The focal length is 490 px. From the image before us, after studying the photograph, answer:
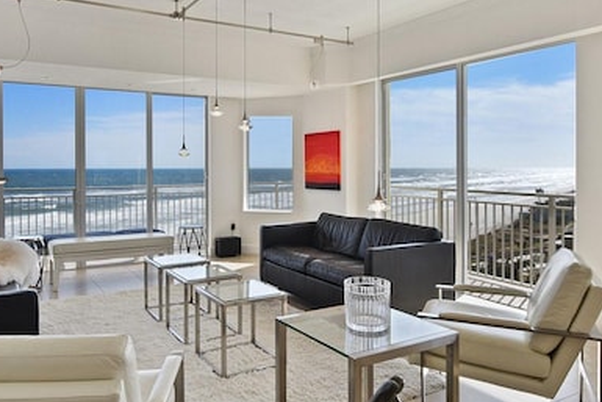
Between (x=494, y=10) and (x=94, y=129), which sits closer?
(x=494, y=10)

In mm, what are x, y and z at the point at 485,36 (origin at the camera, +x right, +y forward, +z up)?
(1650, 4507, 1495)

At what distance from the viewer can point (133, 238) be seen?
5.30 m

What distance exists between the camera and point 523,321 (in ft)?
8.88

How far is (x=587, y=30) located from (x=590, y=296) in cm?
237

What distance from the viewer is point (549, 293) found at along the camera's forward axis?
2.55m

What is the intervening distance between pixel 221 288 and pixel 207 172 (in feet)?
11.5

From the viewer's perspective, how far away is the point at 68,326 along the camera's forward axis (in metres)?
3.91

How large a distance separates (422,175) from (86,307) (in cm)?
380

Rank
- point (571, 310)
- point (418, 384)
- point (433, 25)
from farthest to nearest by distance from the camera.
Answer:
point (433, 25), point (418, 384), point (571, 310)

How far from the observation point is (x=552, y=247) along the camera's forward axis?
15.7ft

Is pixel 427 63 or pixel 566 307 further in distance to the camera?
pixel 427 63

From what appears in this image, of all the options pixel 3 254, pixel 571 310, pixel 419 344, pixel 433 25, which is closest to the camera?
pixel 419 344

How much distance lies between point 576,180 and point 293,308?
262cm

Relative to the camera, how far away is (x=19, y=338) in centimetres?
138

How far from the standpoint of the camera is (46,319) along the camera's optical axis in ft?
13.2

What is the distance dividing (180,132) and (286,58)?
191cm

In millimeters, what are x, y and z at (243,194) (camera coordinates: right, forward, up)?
(-875, 7177, 102)

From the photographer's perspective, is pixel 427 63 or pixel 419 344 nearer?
pixel 419 344

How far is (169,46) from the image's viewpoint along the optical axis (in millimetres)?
5154

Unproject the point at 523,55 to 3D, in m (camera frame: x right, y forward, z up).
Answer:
(2.05, 4.69, 1.37)

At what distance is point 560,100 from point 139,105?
4.90m

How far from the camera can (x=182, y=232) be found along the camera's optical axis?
7.02 meters
